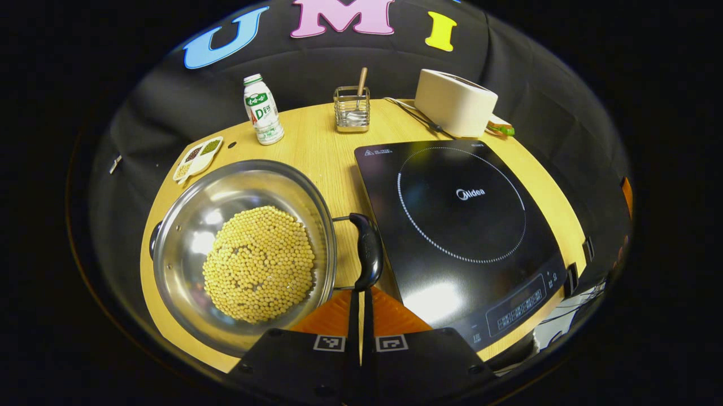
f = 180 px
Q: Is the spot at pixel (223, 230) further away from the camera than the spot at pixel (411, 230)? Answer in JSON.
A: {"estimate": true}
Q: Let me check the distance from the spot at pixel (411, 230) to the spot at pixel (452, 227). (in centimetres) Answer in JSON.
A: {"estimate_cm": 4.7}
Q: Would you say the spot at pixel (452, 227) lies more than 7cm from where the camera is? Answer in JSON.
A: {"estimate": true}
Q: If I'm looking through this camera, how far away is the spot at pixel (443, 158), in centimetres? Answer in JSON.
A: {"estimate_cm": 23.8}
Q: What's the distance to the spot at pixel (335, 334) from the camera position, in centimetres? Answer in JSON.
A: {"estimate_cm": 7.1}
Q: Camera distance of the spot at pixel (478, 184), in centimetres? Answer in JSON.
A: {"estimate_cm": 20.9}
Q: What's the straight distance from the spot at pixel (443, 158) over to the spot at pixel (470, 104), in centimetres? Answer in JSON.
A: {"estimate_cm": 18.7}
